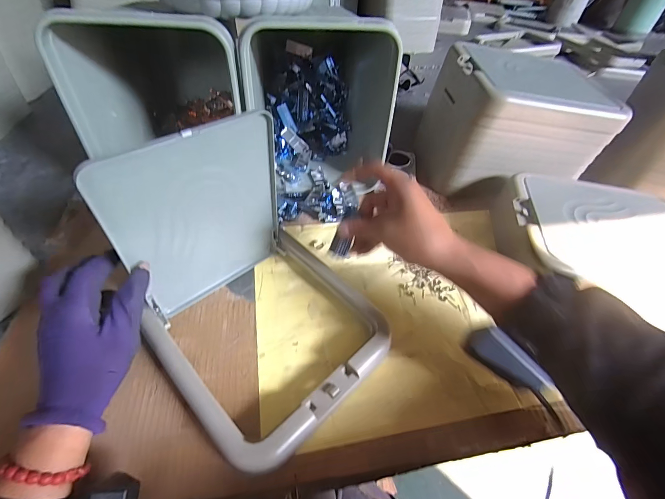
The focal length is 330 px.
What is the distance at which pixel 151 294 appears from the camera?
35.8cm

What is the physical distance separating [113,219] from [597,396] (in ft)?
1.37

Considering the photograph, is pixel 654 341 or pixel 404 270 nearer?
pixel 654 341

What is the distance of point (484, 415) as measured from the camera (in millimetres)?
336

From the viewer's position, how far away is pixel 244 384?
1.138ft

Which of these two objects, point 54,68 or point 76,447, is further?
point 54,68

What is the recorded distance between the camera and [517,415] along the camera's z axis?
34.3 cm

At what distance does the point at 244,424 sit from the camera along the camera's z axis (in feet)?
1.05

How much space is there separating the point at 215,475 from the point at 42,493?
0.12 metres

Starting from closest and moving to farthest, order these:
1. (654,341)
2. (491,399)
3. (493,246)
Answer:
1. (654,341)
2. (491,399)
3. (493,246)

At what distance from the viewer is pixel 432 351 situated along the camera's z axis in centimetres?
38.2

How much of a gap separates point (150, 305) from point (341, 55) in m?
0.60

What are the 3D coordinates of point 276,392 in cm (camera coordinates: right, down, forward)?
(-5.9, 15.0, 34.4)

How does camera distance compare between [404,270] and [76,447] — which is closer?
[76,447]

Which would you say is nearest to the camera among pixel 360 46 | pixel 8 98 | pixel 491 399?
pixel 491 399

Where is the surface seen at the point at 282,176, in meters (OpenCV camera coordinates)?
(-0.089, -0.131, 0.584)

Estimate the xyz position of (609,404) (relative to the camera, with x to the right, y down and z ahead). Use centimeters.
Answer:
(21.2, 11.9, 25.0)

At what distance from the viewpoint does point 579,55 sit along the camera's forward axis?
46.68 inches

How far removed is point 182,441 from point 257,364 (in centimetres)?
9.7

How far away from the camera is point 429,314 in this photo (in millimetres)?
420

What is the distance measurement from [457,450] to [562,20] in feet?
7.23

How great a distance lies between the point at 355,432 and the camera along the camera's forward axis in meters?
0.32

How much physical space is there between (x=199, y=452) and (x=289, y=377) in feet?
0.34
